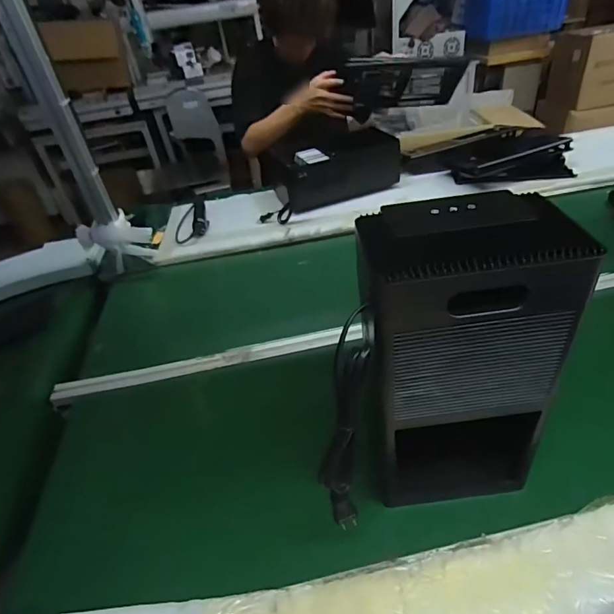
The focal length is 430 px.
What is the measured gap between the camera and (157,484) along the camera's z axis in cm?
69.9

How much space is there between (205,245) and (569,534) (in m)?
1.031

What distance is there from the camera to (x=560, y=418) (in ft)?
3.062

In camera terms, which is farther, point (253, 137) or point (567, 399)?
point (253, 137)

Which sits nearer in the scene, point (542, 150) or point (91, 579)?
point (91, 579)

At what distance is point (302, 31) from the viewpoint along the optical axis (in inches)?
57.11

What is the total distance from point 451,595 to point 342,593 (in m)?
0.119

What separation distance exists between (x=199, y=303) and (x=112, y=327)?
0.194 m

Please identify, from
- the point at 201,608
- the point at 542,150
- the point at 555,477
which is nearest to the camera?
the point at 201,608

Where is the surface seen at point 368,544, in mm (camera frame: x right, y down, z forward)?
(108, 416, 713)

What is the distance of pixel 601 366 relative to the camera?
912 mm

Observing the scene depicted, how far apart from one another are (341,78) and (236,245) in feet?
1.956

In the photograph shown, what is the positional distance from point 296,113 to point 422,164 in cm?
43.6

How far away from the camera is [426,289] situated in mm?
340

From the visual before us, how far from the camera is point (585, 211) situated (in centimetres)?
116.4

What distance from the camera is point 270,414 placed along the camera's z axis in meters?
0.783

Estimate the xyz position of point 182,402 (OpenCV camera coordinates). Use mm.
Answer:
(-214, 168, 749)

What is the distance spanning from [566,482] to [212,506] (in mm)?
747

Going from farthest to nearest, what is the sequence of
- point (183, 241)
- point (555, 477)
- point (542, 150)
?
1. point (542, 150)
2. point (183, 241)
3. point (555, 477)

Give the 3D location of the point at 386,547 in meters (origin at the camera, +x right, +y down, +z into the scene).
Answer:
(0.138, 0.418, 0.704)

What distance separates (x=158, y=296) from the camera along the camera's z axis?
1.070 m

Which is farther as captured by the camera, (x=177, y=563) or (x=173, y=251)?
(x=173, y=251)

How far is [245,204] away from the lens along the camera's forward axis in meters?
1.350
